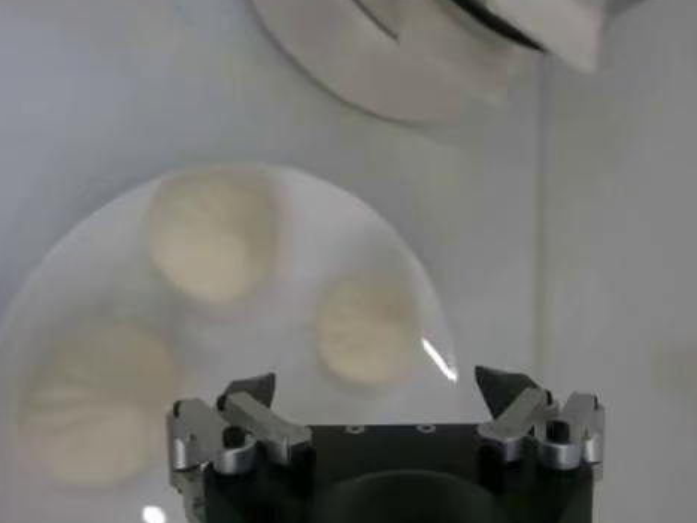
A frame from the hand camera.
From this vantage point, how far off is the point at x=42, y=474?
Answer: 25.9 cm
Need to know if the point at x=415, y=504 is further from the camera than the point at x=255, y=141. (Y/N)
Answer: N
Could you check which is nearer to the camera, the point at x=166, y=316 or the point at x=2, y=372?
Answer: the point at x=2, y=372
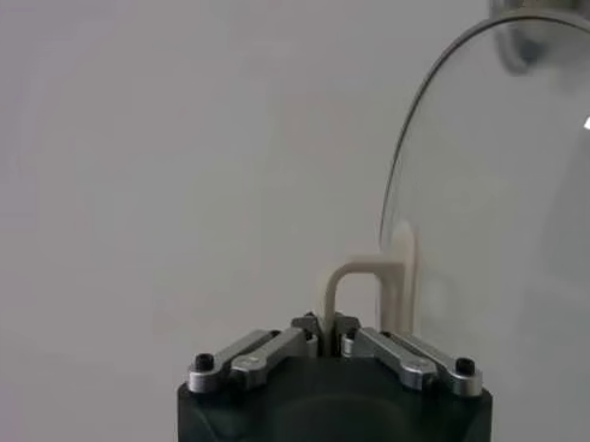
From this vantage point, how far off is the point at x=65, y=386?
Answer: 60.3 cm
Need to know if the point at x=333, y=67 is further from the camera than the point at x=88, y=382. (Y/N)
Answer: N
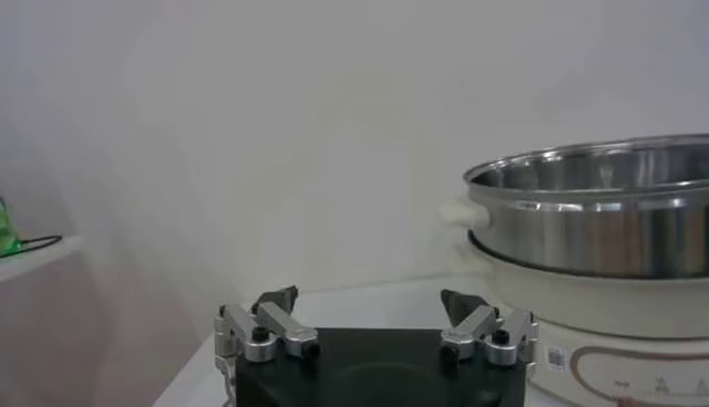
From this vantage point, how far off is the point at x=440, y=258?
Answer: 68.1 cm
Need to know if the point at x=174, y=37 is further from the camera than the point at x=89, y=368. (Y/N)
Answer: N
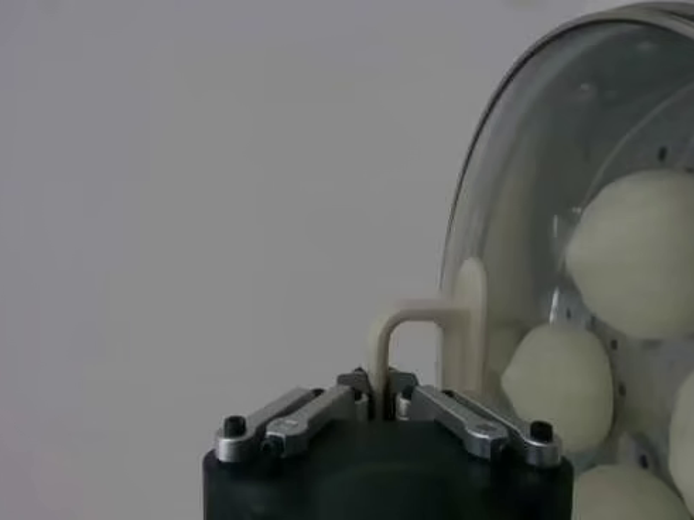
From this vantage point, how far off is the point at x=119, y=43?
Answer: 40.2 cm
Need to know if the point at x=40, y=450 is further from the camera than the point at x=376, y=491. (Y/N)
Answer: Y
